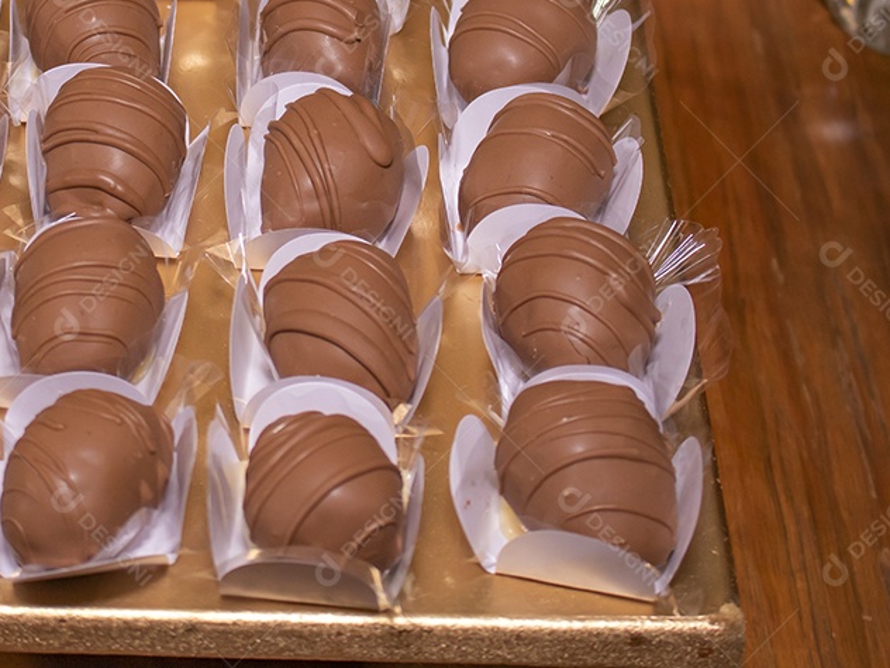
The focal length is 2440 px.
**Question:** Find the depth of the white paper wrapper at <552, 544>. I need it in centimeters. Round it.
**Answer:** Measured from the camera, the white paper wrapper at <552, 544> is 53 centimeters away.

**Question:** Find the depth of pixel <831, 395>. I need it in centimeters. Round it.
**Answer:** Measured from the camera, pixel <831, 395> is 68 centimeters away.

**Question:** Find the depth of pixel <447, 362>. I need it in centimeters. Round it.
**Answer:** Measured from the camera, pixel <447, 362> is 59 centimeters away.

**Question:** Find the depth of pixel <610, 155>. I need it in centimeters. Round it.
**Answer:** Measured from the camera, pixel <610, 155> is 62 centimeters away.

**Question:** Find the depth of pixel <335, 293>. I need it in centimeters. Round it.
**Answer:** Measured from the camera, pixel <335, 293> is 57 centimeters away.

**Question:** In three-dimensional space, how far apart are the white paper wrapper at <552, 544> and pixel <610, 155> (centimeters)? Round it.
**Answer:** Between the white paper wrapper at <552, 544> and pixel <610, 155>, the distance is 12 centimeters.

